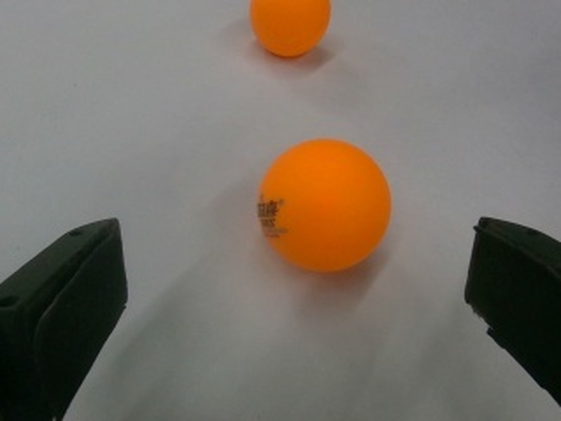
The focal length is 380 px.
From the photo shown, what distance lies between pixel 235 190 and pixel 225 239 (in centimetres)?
2.2

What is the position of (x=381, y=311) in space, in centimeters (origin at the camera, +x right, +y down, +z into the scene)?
(3.2, 3.2, 12.3)

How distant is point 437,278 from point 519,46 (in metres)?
0.180

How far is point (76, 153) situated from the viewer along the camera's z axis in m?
0.146

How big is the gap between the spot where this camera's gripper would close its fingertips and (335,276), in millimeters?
26

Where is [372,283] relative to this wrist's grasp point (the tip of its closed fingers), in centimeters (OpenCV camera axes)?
(2.8, 1.7, 1.4)

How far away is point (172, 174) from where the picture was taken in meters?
0.145

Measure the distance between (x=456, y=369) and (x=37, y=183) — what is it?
0.154 m

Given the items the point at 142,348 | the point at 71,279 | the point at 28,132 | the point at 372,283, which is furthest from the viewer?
the point at 28,132

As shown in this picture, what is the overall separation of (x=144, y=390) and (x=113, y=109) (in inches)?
4.66

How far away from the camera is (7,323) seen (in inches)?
2.03

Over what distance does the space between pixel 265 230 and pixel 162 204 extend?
47 mm

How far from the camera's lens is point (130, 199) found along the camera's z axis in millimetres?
136

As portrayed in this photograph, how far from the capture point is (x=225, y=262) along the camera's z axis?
12.6 centimetres

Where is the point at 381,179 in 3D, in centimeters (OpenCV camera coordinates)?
(2.8, -0.9, 10.8)

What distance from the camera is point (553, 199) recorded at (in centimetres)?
16.2

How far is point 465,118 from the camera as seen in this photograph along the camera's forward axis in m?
0.186

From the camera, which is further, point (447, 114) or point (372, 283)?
point (447, 114)

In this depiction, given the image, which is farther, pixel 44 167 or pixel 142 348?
pixel 44 167

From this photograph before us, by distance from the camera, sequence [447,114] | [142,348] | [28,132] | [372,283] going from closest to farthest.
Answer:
[142,348], [372,283], [28,132], [447,114]

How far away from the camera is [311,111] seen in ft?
0.579

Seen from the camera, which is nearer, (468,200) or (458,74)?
(468,200)

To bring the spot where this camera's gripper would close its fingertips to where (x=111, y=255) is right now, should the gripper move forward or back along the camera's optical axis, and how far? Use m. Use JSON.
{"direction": "back", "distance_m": 0.034}

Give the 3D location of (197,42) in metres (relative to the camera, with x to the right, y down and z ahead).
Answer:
(-0.045, -0.089, 0.200)

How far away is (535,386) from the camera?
115 millimetres

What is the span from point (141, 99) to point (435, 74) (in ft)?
0.495

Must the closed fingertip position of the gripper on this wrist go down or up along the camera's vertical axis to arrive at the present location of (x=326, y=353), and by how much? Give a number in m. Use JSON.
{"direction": "down", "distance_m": 0.034}
